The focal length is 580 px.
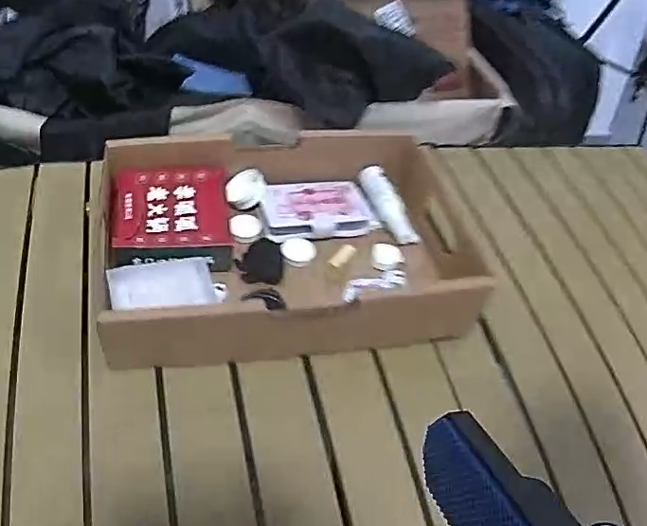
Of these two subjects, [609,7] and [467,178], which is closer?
[467,178]

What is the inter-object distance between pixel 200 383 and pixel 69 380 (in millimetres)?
102

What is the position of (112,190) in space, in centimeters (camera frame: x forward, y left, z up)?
(51.2, 19.3, 6.7)

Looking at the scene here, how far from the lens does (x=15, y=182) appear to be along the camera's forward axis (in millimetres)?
555

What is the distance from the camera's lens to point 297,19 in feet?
2.047

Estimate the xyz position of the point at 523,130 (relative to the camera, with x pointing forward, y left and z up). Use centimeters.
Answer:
(77.5, -28.8, 17.8)

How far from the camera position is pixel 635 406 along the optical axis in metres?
0.486

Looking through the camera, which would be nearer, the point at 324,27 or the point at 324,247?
the point at 324,247

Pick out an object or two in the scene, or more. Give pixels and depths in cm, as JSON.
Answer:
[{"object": "pink pack", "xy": [317, 205], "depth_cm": 56.1}, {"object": "slatted table", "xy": [9, 477], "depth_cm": 35.2}, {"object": "white tube", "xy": [387, 205], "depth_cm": 57.6}, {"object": "red box", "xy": [168, 208], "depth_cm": 51.1}]

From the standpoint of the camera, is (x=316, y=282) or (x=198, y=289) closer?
(x=198, y=289)

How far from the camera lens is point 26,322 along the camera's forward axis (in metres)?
0.440

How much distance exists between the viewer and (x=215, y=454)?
0.397 meters

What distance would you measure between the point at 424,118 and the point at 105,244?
1.486 feet

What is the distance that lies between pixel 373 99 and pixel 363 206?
189 mm

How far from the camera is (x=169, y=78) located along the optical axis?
2.346 feet

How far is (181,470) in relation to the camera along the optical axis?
0.383 metres

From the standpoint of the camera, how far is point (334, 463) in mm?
410

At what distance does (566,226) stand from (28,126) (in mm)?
659
